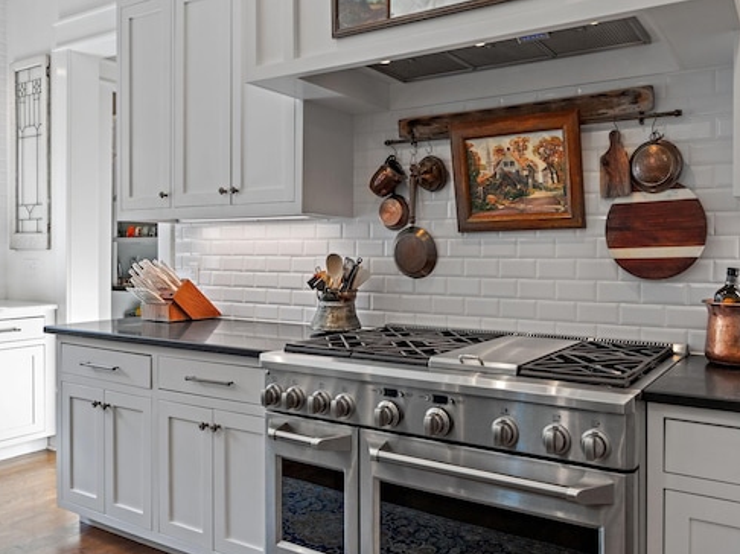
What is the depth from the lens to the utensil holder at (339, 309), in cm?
263.7
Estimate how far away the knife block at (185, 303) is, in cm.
314.1
